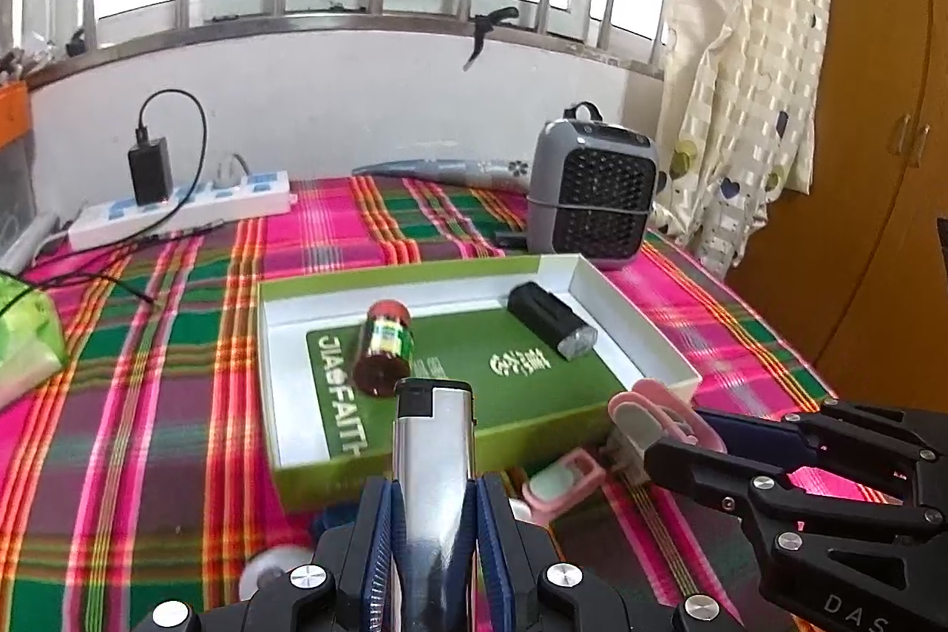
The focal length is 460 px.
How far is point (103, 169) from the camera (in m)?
0.492
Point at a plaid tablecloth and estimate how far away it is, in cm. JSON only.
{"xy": [83, 475], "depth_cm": 19.0}
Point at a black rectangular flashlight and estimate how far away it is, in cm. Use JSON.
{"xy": [552, 320], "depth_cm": 29.2}
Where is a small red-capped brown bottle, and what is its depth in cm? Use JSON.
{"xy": [384, 345], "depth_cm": 23.6}
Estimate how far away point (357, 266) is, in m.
0.355
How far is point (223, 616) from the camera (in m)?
0.068
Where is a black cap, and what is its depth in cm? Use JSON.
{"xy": [415, 400], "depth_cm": 12.7}
